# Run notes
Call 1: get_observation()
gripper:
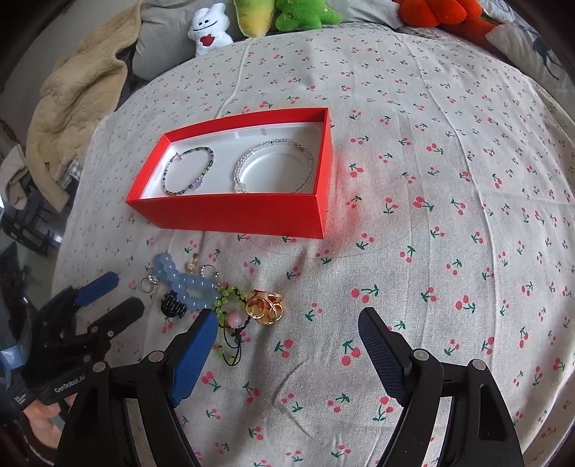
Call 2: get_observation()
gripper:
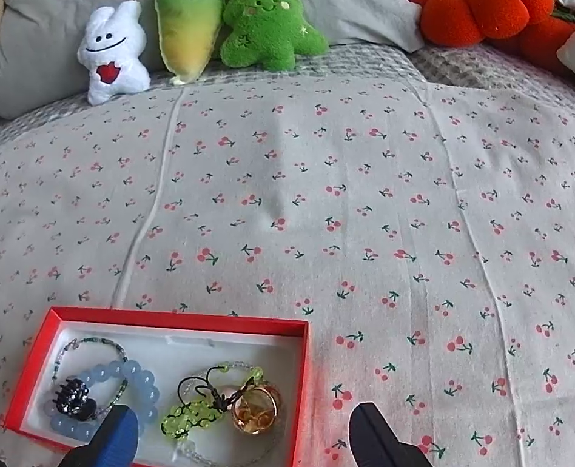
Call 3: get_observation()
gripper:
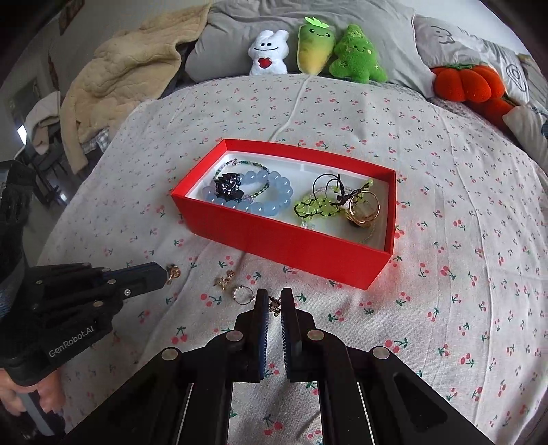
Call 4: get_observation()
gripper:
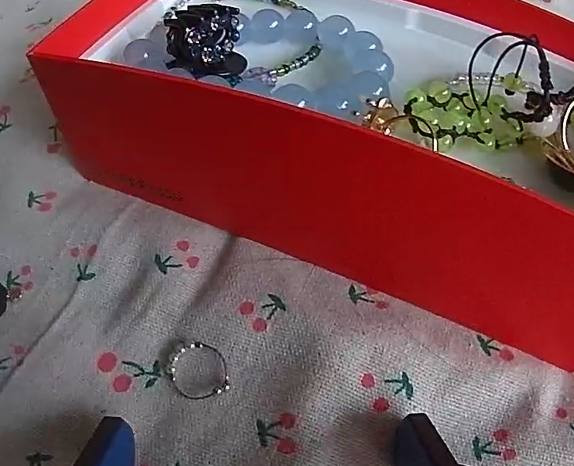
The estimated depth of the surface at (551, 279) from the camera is 10 centimeters.
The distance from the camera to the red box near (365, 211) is 11 centimeters.
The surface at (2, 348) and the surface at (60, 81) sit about 8 centimeters from each other.
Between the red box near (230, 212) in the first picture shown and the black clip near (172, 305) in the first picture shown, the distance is 9 centimeters.
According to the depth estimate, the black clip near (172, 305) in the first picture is 16 centimeters from the camera.
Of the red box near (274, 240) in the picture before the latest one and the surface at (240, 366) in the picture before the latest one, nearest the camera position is the surface at (240, 366) in the picture before the latest one.
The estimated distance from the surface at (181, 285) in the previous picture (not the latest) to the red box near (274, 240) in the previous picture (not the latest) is 10 centimeters.
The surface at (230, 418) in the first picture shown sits 12 centimeters from the camera.
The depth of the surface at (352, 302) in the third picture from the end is 26 centimeters.
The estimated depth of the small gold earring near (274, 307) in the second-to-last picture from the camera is 16 centimeters.
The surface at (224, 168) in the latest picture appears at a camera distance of 12 centimeters.
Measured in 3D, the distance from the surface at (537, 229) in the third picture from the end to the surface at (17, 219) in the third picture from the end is 57 centimeters.
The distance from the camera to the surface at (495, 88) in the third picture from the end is 47 centimeters.
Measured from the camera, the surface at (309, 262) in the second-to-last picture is 16 centimeters away.
